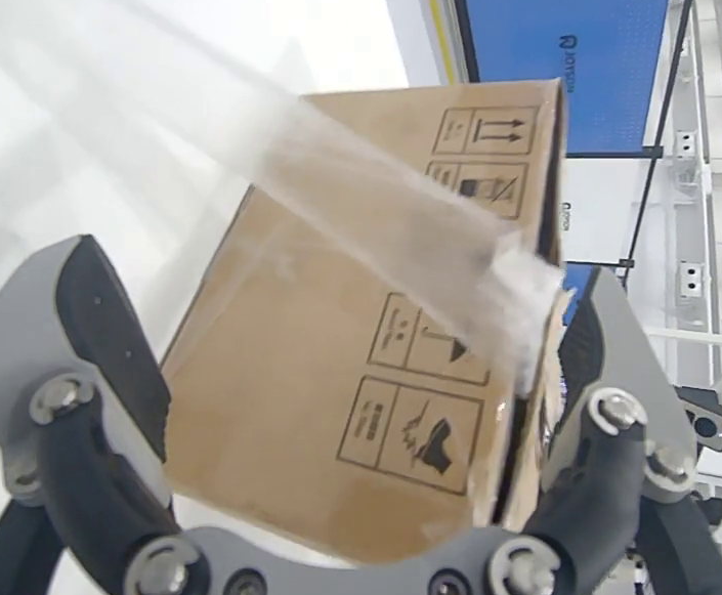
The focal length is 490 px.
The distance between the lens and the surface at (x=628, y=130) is two hundred seventy-two centimetres.
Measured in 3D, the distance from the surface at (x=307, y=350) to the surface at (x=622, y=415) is fifteen centimetres.
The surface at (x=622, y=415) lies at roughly eight centimetres from the camera.
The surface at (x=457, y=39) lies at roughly two hundred fifty-four centimetres from the camera.
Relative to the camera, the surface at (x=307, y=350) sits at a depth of twenty-two centimetres.
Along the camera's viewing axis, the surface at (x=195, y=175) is twenty-four centimetres out.
